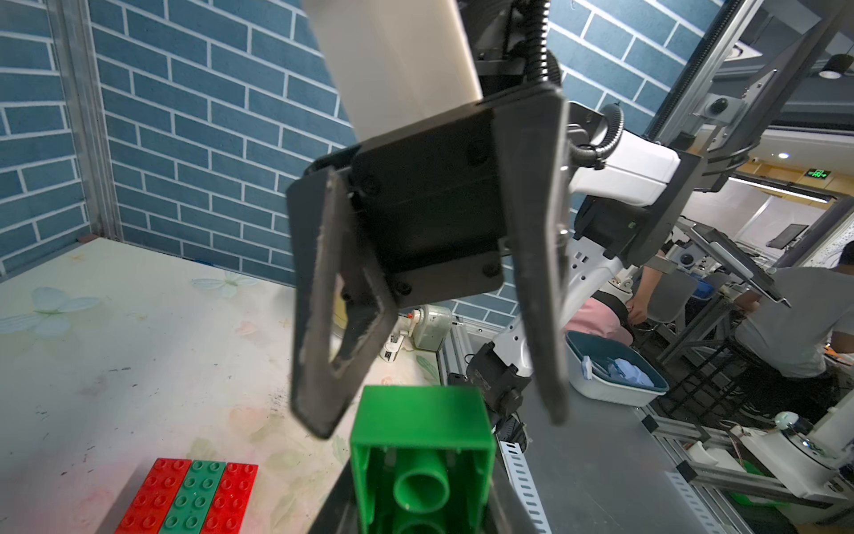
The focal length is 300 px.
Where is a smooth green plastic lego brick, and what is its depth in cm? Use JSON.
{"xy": [191, 505], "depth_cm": 28.4}
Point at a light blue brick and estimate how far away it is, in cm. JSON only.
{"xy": [194, 176], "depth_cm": 58.7}
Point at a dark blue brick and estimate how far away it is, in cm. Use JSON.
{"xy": [191, 76], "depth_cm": 50.9}
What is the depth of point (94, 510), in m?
0.287
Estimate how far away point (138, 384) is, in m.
0.392
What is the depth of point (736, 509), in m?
0.596
